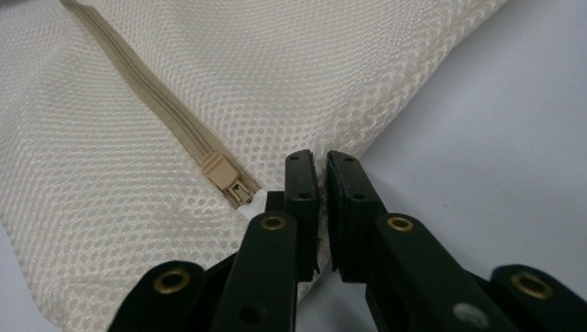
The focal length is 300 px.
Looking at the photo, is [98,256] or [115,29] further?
[115,29]

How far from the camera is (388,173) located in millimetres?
118

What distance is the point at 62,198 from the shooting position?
12.2 centimetres

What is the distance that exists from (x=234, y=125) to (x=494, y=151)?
10.3 cm

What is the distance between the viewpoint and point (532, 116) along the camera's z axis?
0.116 meters

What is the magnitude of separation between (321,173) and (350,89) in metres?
0.039

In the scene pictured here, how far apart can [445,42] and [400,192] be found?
0.195 ft

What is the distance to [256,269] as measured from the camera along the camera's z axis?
57 mm

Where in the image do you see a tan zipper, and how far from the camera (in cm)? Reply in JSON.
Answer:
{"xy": [148, 104], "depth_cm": 16.2}

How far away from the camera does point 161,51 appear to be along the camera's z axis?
7.01 inches

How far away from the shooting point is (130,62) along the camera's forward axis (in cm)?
18.3

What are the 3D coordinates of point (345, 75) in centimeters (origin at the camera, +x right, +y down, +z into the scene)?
(2.3, -3.9, 13.1)

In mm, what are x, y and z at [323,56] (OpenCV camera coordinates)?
(15, -55, 149)

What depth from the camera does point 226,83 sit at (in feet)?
0.482

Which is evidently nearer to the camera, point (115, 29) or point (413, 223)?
point (413, 223)

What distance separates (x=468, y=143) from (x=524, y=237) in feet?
0.125

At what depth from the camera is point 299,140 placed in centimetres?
11.7
